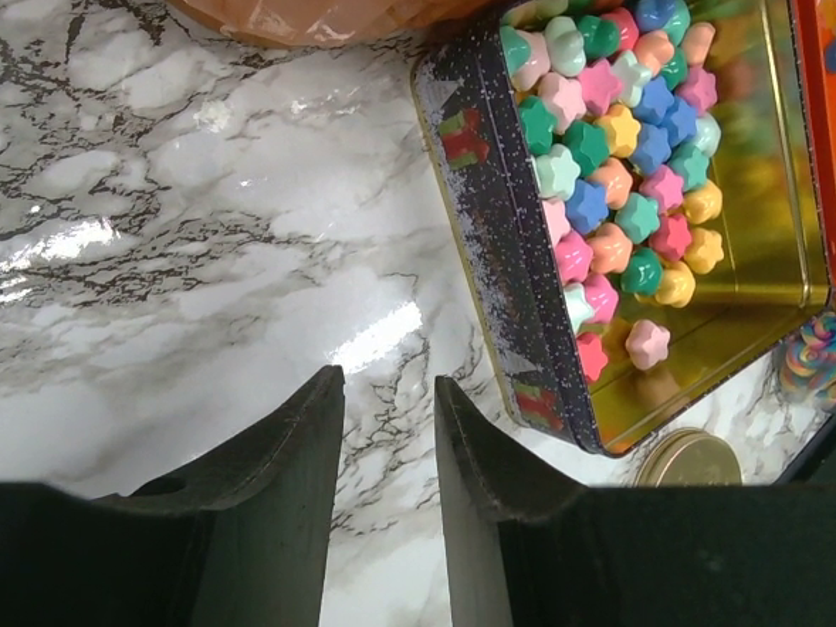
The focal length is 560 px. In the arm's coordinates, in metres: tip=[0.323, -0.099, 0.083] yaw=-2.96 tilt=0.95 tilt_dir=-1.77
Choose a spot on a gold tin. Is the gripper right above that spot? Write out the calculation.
Gold tin: pixel (691, 457)
Where the gripper would land: (309, 365)
Gap right in the image ≈ 0.214 m
Gap up in the image ≈ -0.062 m
Image right, in the arm's axes = (cos(yaw), sin(yaw)) = (cos(-2.96), sin(-2.96)) = (-0.984, -0.181)
Image up, in the arm's axes = (-sin(yaw), cos(yaw)) = (0.181, -0.984)
Move = gap right × image right + gap up × image up = 0.214 × (-0.984, -0.181) + (-0.062) × (0.181, -0.984) = (-0.222, 0.022) m
Goal = tip + move = (0.323, -0.099) + (-0.222, 0.022) = (0.101, -0.077) m
Distance to move = √((-0.222)² + 0.022²) = 0.223 m
Lined up (within 0.02 m)? 0.223 ≥ 0.02, so no
